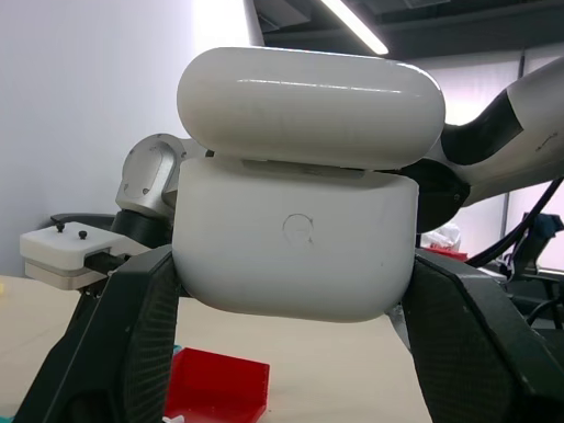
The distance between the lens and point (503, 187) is 30.2 cm.
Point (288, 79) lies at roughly 7.7 cm from the camera.
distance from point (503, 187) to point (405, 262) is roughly 24.8 cm
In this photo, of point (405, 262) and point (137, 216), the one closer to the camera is point (405, 262).
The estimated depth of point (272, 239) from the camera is 8.6 cm.
